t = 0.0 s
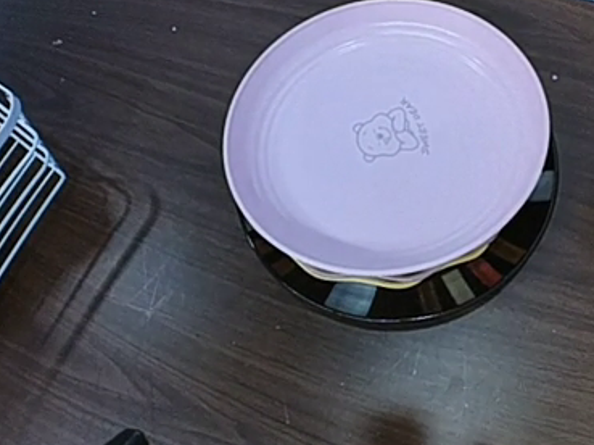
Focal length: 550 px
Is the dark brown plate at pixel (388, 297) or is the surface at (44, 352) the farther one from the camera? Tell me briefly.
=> The surface at (44, 352), I'd say.
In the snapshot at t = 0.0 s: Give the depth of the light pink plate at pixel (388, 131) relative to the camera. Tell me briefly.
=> Looks like 337 millimetres.
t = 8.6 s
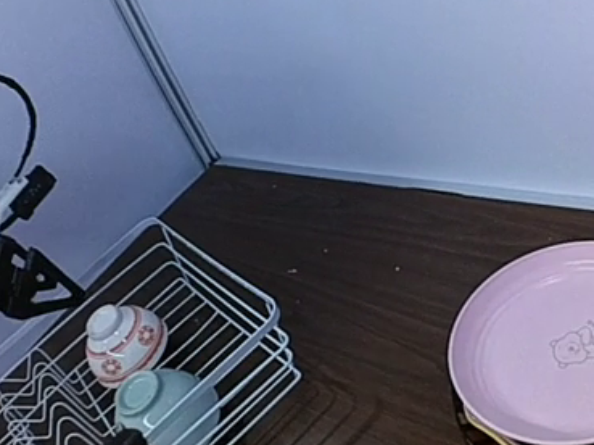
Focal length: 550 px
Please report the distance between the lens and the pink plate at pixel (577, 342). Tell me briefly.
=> 384 millimetres, roughly.
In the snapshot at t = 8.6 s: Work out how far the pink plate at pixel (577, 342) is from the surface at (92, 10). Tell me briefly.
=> It comes to 870 millimetres.
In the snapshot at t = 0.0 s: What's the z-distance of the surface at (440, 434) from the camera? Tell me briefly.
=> It's roughly 317 millimetres from the lens.
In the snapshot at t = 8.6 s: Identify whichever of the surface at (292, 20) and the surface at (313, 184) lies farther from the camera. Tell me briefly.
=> The surface at (313, 184) is further away.
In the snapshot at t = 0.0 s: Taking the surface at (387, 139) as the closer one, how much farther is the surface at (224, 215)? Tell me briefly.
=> The gap is 66 millimetres.
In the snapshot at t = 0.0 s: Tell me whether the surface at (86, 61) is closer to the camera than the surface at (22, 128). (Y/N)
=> N.
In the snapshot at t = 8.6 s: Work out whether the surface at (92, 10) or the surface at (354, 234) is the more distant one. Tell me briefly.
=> The surface at (92, 10) is further.
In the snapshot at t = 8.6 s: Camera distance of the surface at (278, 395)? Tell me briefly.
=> Estimated at 524 millimetres.
